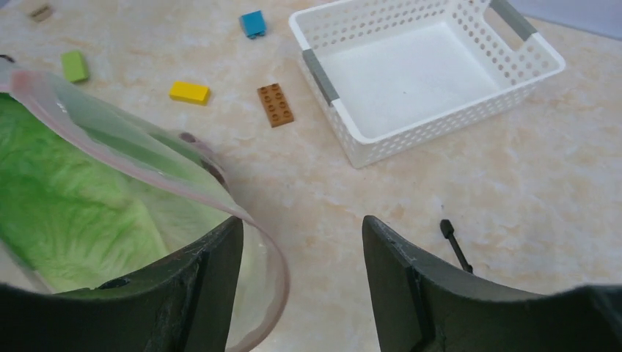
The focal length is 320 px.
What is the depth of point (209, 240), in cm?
10.8
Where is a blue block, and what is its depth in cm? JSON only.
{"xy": [251, 21], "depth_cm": 48.0}
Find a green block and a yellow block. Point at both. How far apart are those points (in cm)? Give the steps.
Green block: at (72, 59), depth ≈ 44.5 cm
Yellow block: at (191, 93), depth ≈ 43.2 cm
Difference across the image ≈ 18.3 cm
Depth difference = 44.5 - 43.2 = 1.3 cm
Straight-line distance = sqrt(difference across the image^2 + depth difference^2) = sqrt(18.3^2 + 1.3^2) = 18.3 cm
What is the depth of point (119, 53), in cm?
47.1
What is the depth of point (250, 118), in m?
0.43
